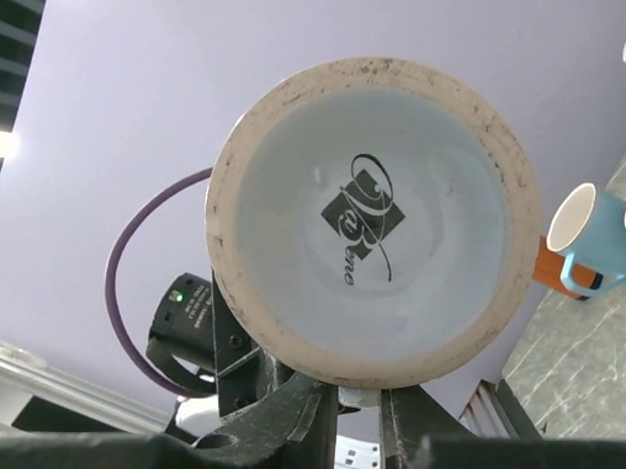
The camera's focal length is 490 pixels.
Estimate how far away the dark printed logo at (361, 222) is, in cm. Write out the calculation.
Physical span ≈ 1.3 cm
Edge pixels: (336, 231), (398, 209)
Span in the image = √((398 − 336)² + (231 − 209)²) = 66 px
Depth = focal length × physical span ÷ span in the image = 490 × 1.3 ÷ 66 = 9.7 cm
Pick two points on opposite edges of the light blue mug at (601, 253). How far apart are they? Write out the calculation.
Physical span ≈ 11.0 cm
Edge pixels: (563, 202), (622, 282)
Span in the image = √((622 − 563)² + (282 − 202)²) = 99 px
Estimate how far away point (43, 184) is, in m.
0.75
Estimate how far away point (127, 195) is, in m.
0.75
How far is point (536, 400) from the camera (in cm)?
65.0
